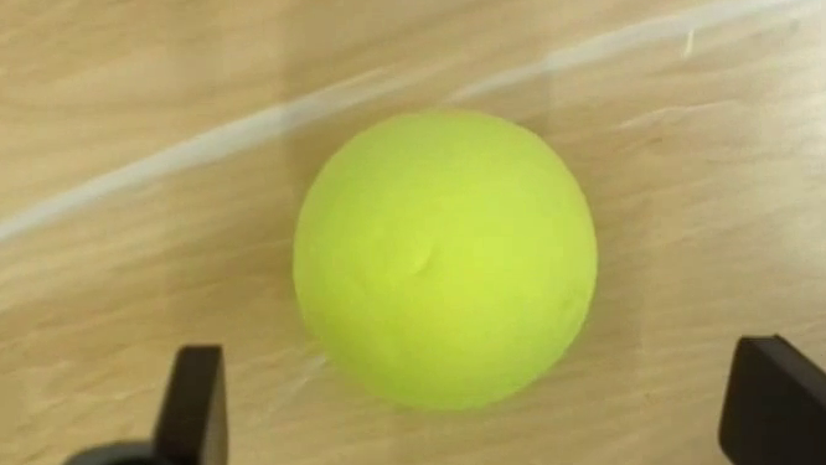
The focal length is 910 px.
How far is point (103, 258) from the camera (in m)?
0.210
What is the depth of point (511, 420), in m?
0.228
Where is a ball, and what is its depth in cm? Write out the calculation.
Location: (444, 261)
Endpoints: (293, 260), (598, 260)
Span in pixels = 598 - 293 = 305 px
True span: about 5.8 cm
Depth = focal length * true span / span in pixels = 910 * 5.8 / 305 = 17.3 cm
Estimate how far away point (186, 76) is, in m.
0.199
